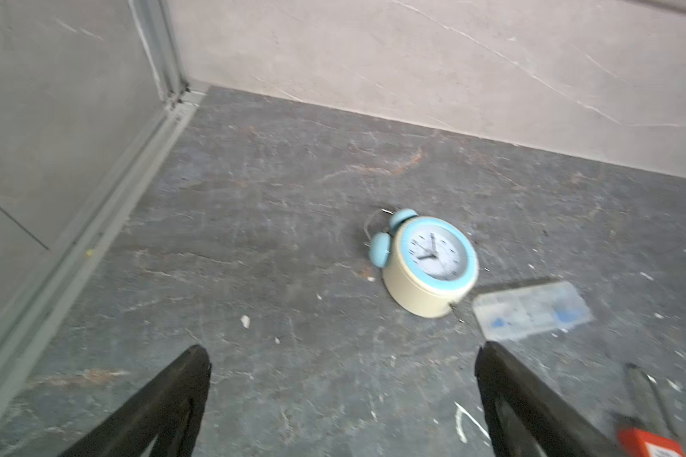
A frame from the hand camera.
To center on the alarm clock, the arm must translate right.
Along the gripper's pointing direction, the alarm clock lies ahead of the fingertips by seventeen centimetres.
